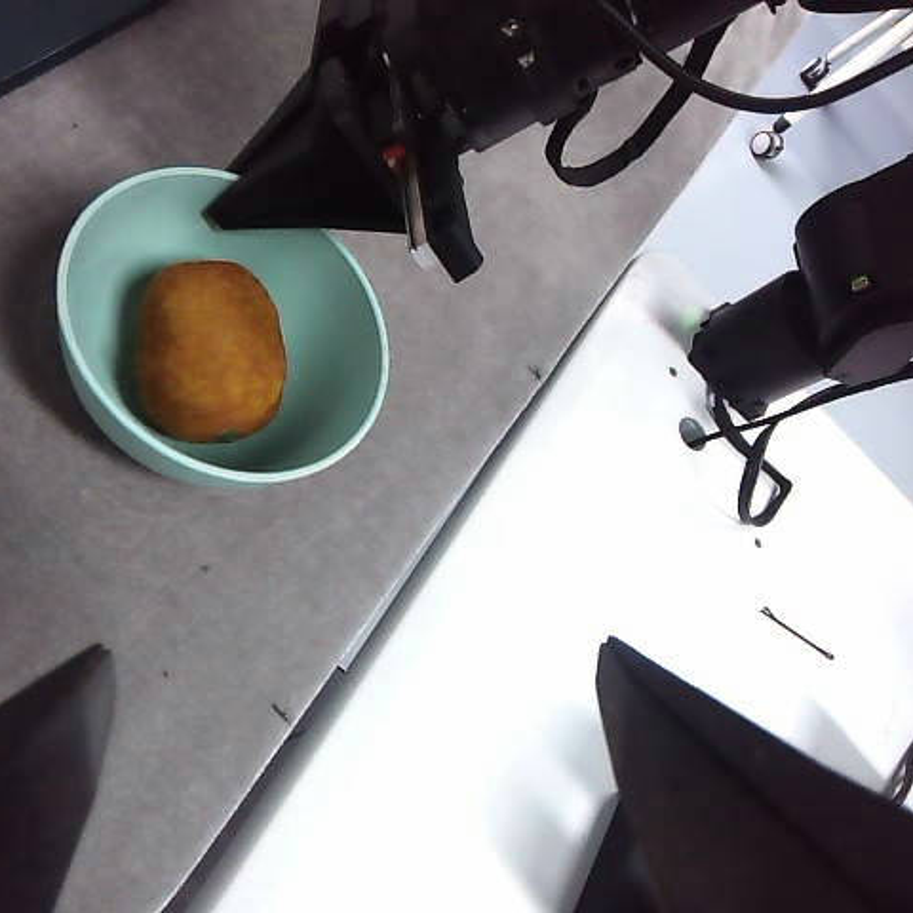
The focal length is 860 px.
### Side of the teal-green bowl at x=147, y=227 with respect to the end effector: left or right? Answer in a sentence.
That's left.

### tcp to the teal-green bowl along the approach axis, how far
Round it. Tell me briefly.
Estimated 22 cm.

